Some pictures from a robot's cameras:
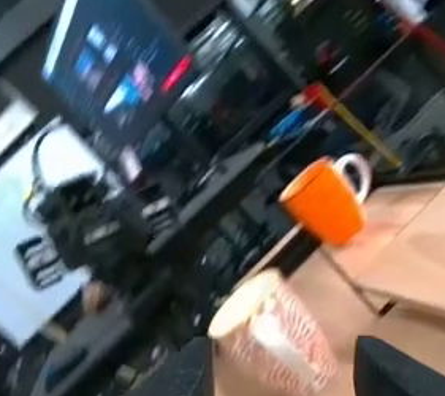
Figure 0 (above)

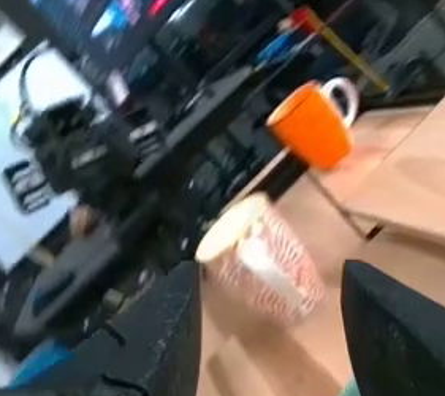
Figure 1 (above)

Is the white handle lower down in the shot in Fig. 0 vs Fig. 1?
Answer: Yes
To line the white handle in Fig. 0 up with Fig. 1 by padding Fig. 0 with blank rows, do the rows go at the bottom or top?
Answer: Bottom
